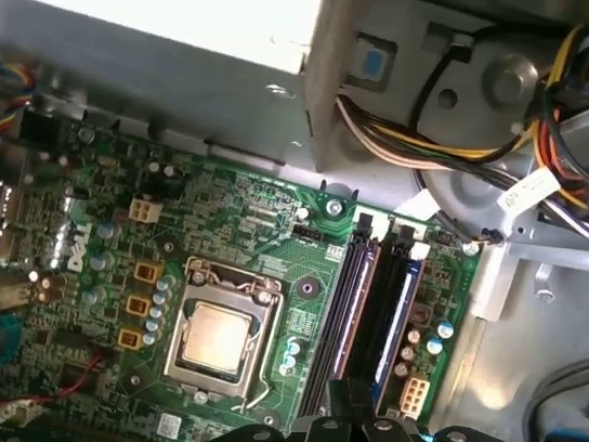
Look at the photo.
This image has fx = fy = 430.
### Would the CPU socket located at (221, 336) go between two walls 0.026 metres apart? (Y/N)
N.

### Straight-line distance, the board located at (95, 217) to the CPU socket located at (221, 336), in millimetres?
91 millimetres.

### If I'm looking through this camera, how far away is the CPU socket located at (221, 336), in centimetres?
22.1 centimetres.

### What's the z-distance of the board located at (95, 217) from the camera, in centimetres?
22.2 centimetres.

